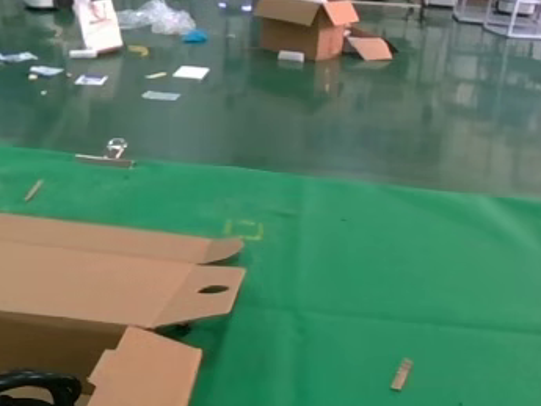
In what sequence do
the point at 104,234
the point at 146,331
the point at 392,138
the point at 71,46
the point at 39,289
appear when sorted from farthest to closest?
the point at 71,46 > the point at 392,138 > the point at 104,234 > the point at 39,289 > the point at 146,331

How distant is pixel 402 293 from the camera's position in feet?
1.790

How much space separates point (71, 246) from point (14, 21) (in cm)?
426.7

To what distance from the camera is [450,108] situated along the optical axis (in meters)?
3.413

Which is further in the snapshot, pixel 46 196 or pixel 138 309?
pixel 46 196

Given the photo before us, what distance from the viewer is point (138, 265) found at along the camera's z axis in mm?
543

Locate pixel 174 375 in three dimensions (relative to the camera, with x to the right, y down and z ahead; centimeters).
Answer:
(-5.6, 10.1, 36.4)

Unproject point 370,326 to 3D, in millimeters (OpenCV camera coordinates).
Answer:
(81, 100, 502)

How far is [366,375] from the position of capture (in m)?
0.451

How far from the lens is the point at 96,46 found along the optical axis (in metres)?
3.690

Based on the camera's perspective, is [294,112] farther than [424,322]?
Yes

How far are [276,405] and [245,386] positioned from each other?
0.027m

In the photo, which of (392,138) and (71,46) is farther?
(71,46)

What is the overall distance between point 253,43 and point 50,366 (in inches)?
158.53

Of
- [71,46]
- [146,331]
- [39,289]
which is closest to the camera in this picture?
[146,331]

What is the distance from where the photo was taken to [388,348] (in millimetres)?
479

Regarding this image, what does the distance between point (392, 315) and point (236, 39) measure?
12.964ft

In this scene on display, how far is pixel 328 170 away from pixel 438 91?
1.363 metres

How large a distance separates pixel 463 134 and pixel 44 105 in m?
2.104

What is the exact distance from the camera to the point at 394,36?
15.135 feet

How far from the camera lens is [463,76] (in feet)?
12.827

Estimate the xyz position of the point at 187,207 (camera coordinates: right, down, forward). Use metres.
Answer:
(-0.090, 0.005, 0.665)

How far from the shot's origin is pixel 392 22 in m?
4.989
